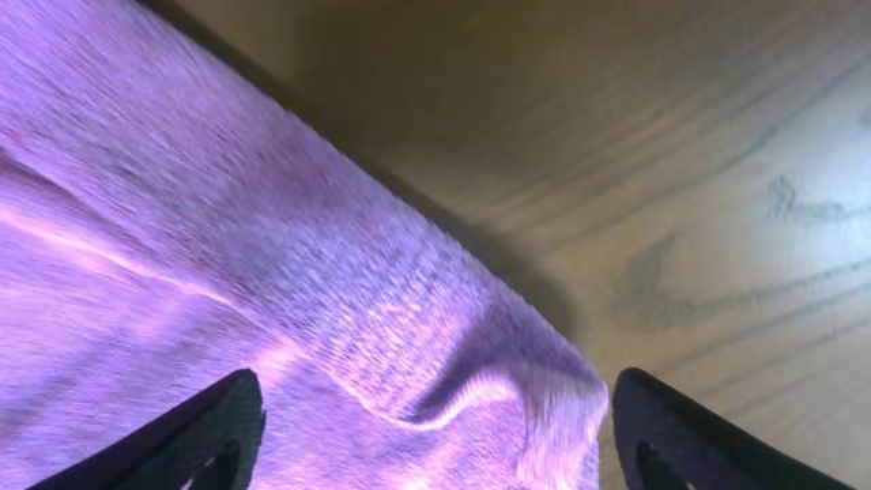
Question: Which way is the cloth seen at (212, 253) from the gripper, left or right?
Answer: That's left.

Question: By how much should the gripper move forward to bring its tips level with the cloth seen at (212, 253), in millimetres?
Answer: 43 mm ahead.

